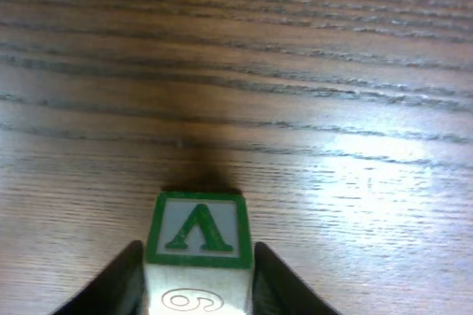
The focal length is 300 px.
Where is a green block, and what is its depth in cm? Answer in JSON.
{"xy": [200, 236], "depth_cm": 8.5}
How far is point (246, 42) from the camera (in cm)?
7.7
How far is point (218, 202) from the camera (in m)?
0.09
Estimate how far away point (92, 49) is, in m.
0.08
